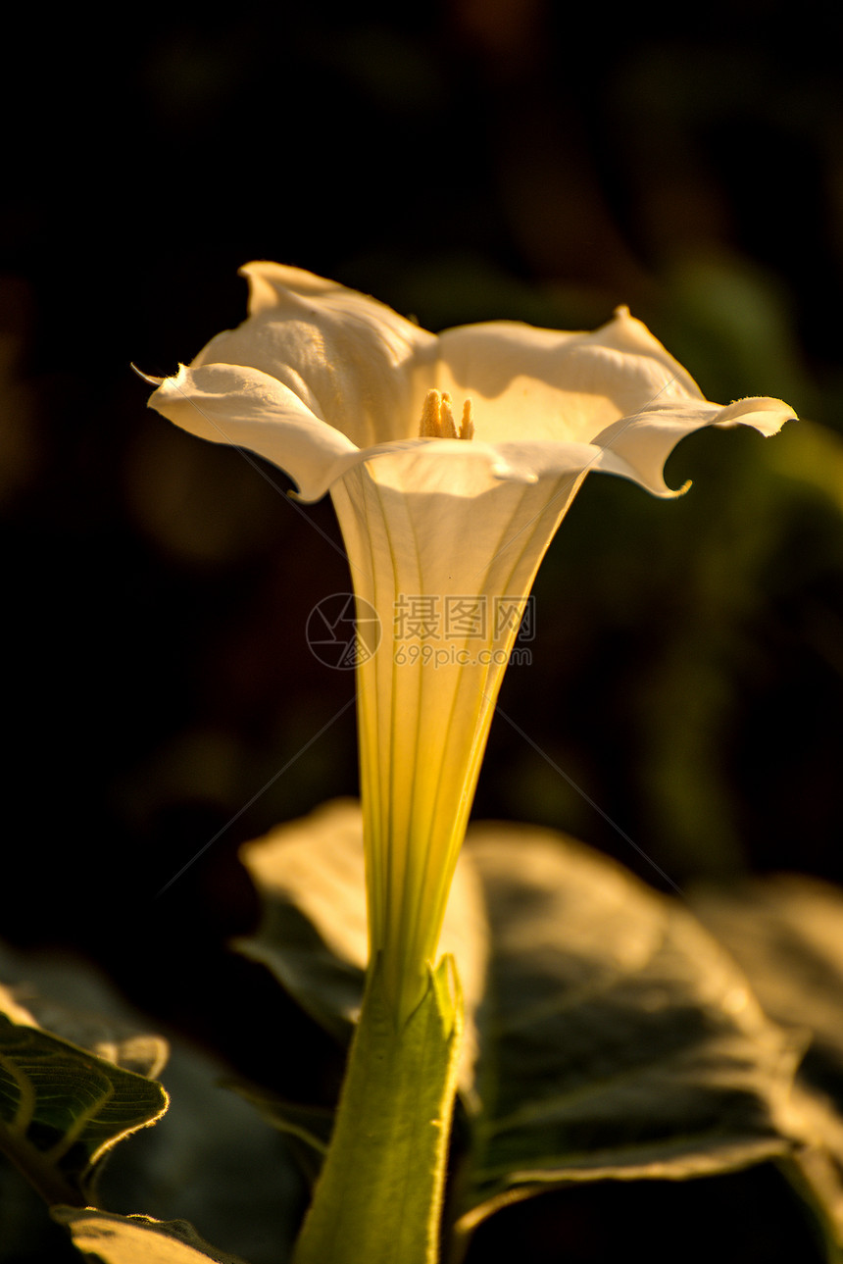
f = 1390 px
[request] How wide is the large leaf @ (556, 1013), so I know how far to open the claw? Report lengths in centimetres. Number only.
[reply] 8.2
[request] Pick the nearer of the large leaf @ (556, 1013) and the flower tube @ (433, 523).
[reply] flower tube
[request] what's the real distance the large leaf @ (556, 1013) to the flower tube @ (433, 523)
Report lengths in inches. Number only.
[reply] 5.3
